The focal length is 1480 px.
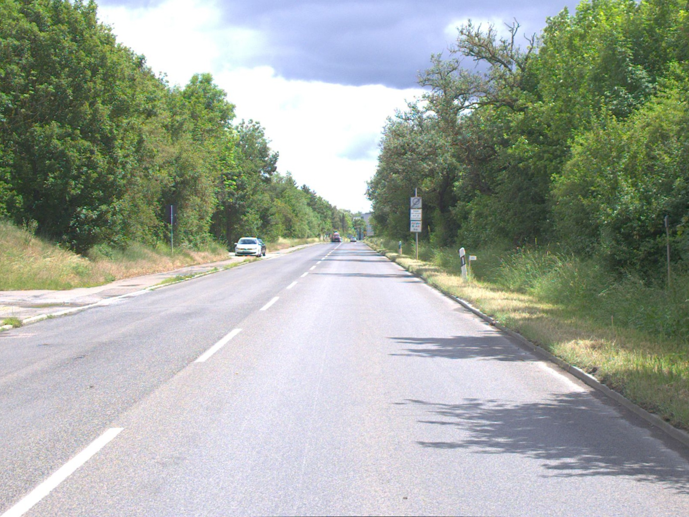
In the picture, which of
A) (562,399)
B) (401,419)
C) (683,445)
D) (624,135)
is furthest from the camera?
(624,135)

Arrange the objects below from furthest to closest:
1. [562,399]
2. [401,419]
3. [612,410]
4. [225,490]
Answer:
1. [562,399]
2. [612,410]
3. [401,419]
4. [225,490]

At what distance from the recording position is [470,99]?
57.1 meters

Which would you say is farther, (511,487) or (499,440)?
(499,440)

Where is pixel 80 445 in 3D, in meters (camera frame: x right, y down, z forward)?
(-1.90, 1.34, 10.68)

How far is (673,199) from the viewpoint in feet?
103

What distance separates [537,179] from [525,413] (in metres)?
39.4

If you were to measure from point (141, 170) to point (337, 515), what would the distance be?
48.0 meters

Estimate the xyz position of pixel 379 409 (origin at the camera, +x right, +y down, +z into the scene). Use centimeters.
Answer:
(30, 130, 1288)

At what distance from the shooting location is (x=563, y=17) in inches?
1892

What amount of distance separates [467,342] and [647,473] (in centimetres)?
1136

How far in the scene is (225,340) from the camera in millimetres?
21343

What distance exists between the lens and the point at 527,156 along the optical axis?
52.5 m

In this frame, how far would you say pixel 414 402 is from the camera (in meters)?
13.5

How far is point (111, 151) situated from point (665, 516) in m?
46.7

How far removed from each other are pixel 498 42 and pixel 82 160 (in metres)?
16.0

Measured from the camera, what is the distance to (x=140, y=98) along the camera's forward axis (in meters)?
54.1

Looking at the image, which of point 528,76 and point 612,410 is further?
point 528,76

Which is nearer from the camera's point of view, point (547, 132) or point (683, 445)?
point (683, 445)

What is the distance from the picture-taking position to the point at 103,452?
34.1 ft

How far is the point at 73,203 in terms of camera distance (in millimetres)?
53748

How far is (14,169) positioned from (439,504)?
44561 mm

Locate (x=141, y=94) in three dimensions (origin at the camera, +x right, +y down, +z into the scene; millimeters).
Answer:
(-7506, -5997, 54519)
